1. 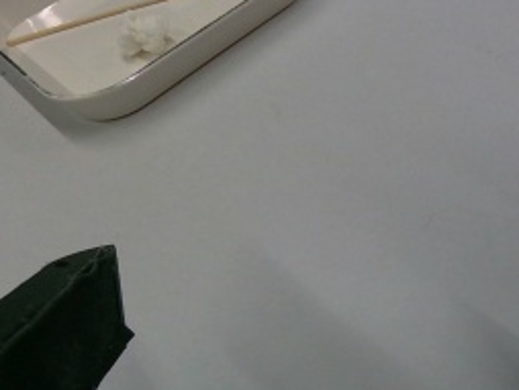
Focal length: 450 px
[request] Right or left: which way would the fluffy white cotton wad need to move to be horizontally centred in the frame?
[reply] Right.
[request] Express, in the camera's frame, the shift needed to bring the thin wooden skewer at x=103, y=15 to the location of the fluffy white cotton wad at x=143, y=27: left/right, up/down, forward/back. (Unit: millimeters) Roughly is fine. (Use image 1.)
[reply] Right 39 mm / down 27 mm / back 45 mm.
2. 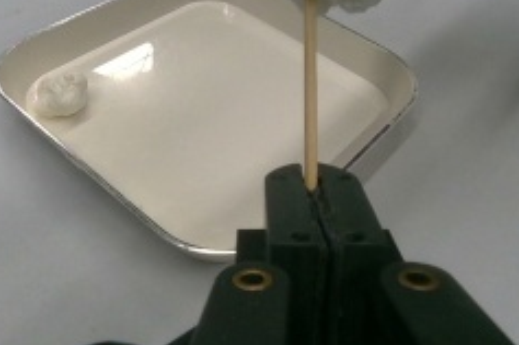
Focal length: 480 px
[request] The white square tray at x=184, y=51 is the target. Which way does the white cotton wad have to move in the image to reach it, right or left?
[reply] Right.
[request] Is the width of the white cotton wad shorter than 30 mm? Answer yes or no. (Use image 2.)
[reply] Yes.
